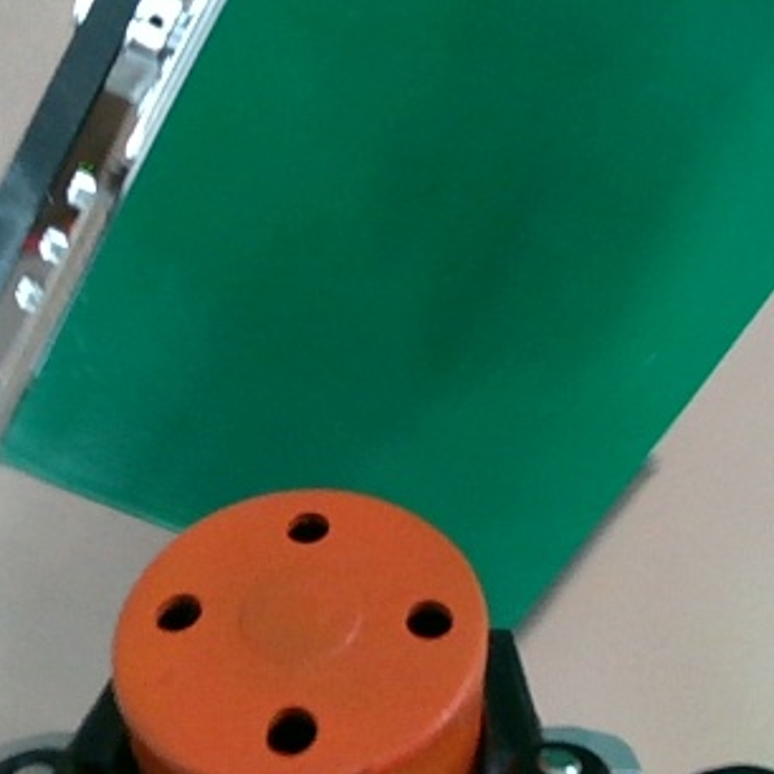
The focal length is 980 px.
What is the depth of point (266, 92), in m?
0.21
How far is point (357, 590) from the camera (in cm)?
12.4
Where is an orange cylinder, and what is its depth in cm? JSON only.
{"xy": [304, 641], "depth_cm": 11.8}
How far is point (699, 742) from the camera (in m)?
0.41
